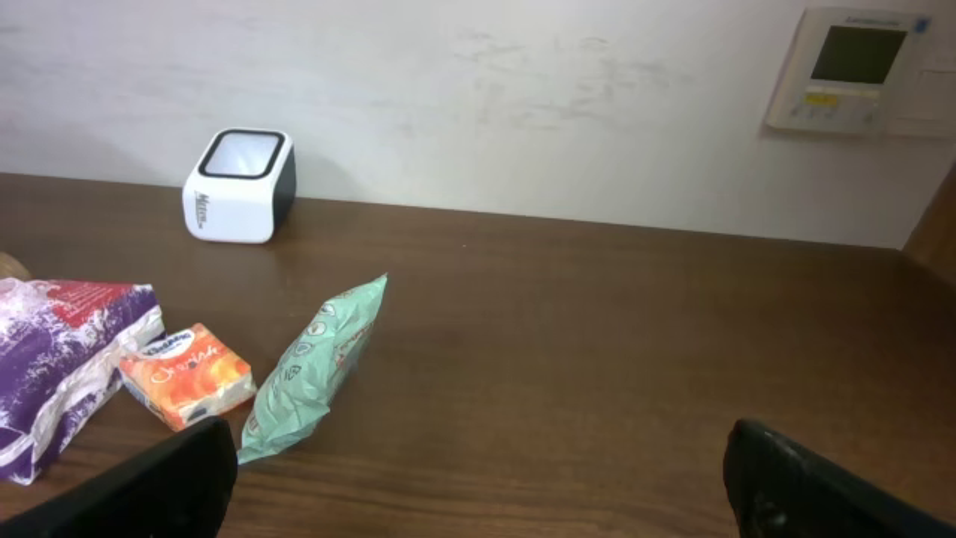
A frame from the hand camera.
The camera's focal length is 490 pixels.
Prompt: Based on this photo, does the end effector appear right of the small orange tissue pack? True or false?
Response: True.

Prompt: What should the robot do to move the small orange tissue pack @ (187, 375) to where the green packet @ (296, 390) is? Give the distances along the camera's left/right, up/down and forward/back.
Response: Right 3.2 in, down 0.0 in, back 1.4 in.

